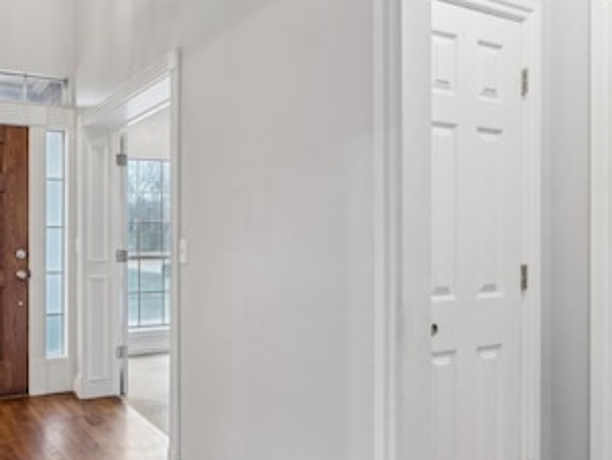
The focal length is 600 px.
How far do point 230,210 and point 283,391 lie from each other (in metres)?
0.76

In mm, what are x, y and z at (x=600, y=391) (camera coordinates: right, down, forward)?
(1011, 579, 2403)

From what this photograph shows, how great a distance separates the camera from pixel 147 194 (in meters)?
6.10

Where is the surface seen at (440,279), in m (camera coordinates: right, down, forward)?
(0.43, 0.17, 2.18)

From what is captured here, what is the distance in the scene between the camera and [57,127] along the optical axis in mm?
4227

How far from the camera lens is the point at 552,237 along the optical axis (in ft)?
8.37

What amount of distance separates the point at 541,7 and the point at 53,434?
326 cm

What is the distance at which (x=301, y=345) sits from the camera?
6.77 feet

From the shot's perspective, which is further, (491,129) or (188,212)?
(188,212)

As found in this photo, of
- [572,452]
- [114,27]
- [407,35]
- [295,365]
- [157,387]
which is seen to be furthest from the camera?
[157,387]

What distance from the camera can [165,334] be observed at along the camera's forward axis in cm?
597

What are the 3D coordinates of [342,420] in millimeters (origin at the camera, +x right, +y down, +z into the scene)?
(97, 586, 1897)

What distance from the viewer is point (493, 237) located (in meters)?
2.37

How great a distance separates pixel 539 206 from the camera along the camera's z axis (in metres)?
2.50

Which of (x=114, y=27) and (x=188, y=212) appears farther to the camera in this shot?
(x=114, y=27)

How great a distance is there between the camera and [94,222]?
4.21 meters

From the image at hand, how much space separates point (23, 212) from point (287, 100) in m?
2.82

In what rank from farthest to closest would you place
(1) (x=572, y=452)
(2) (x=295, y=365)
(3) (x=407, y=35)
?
(1) (x=572, y=452) → (2) (x=295, y=365) → (3) (x=407, y=35)

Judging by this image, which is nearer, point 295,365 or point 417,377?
point 417,377

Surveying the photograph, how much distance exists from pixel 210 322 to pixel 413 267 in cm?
117

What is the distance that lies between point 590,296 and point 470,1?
1.15 metres

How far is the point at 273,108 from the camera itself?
221 centimetres

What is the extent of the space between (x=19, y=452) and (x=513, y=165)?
9.19ft
